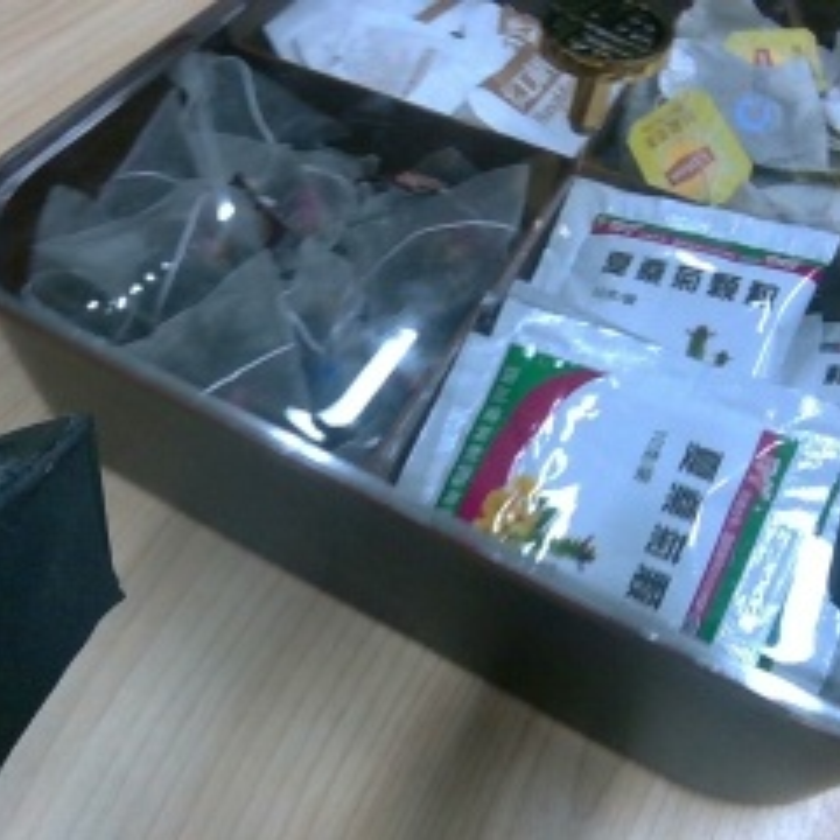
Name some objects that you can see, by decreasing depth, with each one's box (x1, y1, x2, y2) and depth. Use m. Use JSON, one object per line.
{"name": "white paper packet", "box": [266, 0, 511, 112], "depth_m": 0.275}
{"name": "white paper packet", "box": [458, 46, 588, 158], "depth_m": 0.260}
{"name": "yellow tagged tea bag", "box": [626, 91, 752, 203], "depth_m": 0.216}
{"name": "white paper packet", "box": [532, 178, 840, 378], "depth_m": 0.185}

